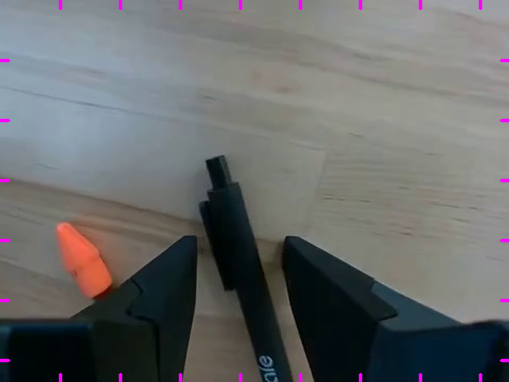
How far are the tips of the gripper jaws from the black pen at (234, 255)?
My estimate: 6 mm.
